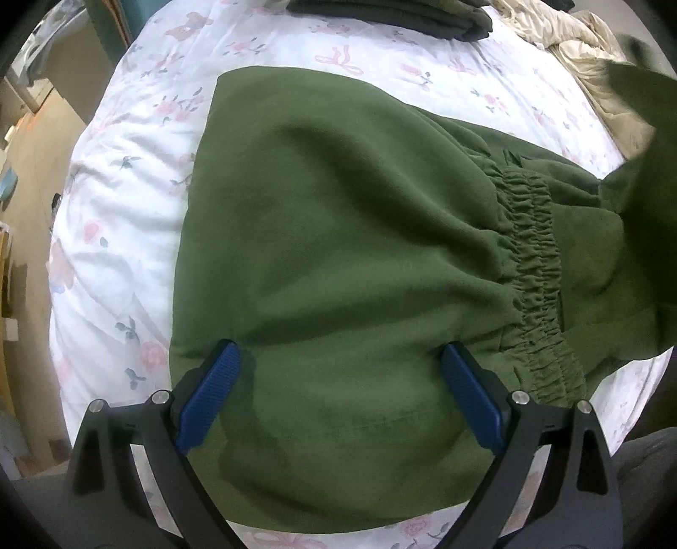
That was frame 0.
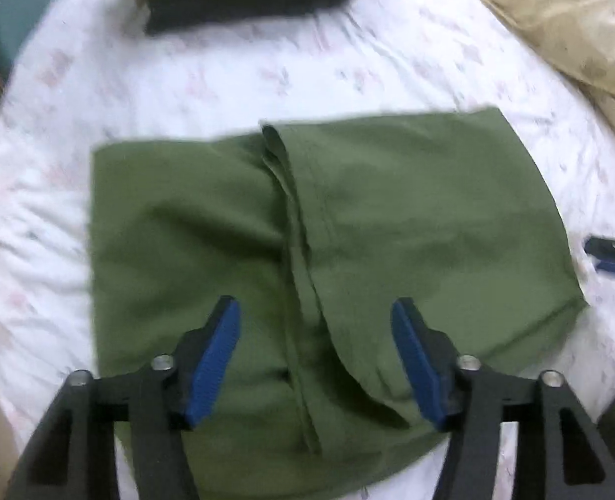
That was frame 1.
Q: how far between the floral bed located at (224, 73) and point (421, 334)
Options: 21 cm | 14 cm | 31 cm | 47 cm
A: 31 cm
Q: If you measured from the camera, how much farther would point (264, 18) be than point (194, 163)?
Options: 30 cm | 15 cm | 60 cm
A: 15 cm
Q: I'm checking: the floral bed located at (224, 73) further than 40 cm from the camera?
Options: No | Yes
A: No
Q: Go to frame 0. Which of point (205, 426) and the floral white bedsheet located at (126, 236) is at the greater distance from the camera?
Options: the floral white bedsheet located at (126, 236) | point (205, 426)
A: the floral white bedsheet located at (126, 236)
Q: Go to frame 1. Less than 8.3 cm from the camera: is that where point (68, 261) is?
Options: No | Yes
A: No
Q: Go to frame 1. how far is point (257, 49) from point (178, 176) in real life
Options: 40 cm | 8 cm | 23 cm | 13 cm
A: 23 cm
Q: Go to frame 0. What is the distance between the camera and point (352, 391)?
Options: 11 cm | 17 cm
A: 11 cm
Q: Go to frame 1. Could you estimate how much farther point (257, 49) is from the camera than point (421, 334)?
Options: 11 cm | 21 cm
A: 21 cm
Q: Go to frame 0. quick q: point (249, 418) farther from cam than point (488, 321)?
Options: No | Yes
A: No
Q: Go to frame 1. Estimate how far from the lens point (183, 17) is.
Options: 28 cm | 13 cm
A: 28 cm
